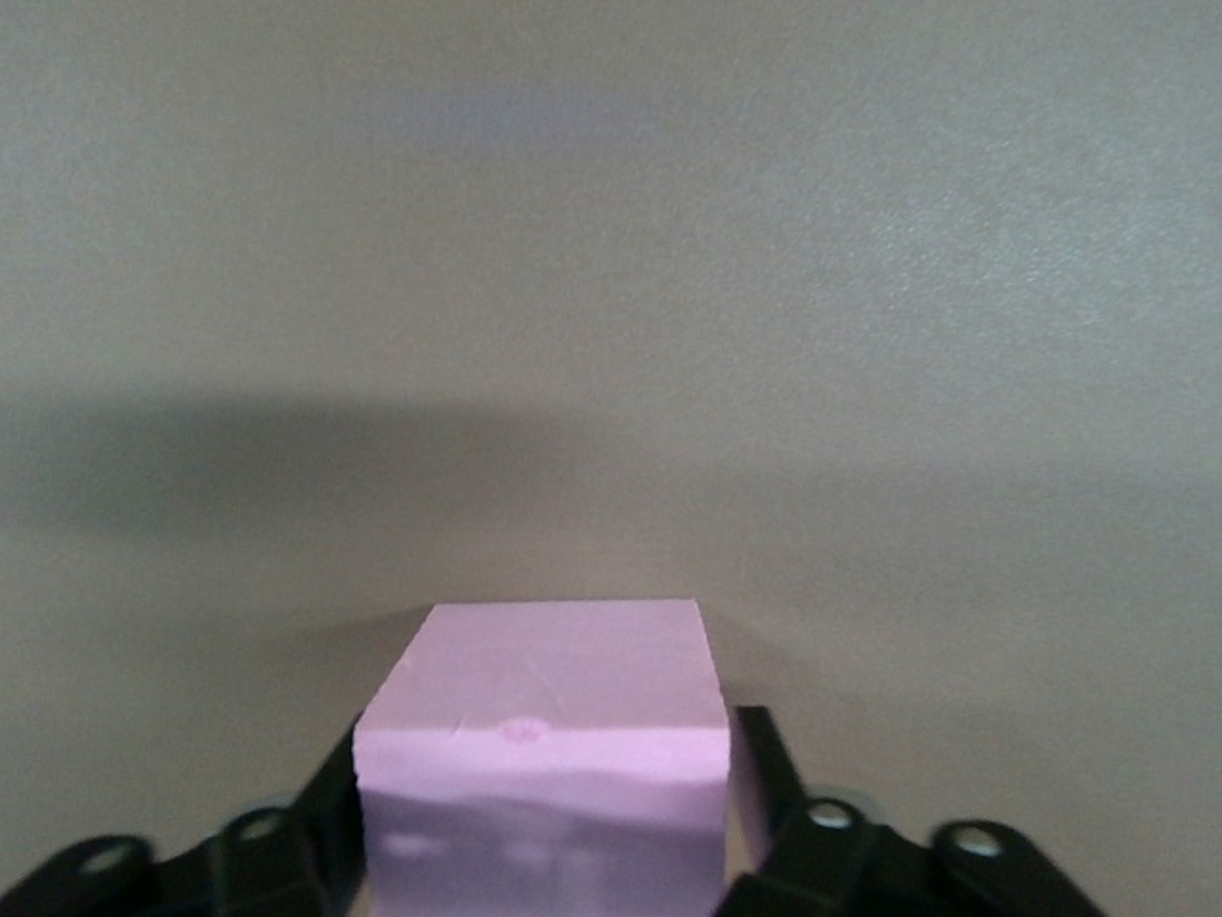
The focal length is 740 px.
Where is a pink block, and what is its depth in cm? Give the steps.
Pixel: (541, 746)
Edge pixels: (356, 758), (728, 758)
Span in pixels = 728 − 356 = 372 px
Real span ≈ 5.9 cm
Depth = focal length × real span / span in pixels = 740 × 5.9 / 372 = 11.7 cm
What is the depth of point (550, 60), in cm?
15.9
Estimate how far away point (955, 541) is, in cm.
17.4
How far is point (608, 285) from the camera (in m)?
0.166
